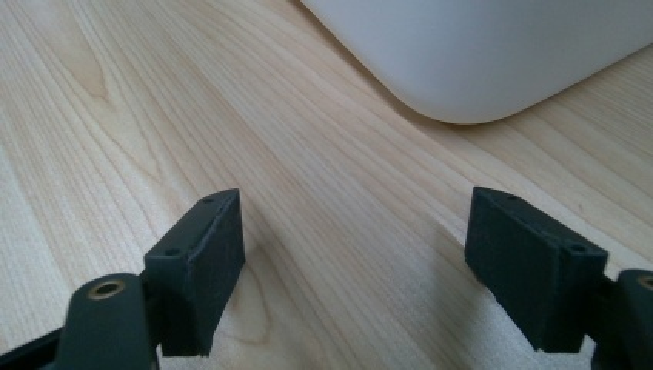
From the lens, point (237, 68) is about 15 centimetres away.
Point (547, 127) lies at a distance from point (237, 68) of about 13 centimetres.
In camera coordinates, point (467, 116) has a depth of 12 centimetres.
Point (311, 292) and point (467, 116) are 8 centimetres apart.
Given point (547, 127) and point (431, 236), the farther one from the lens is point (547, 127).
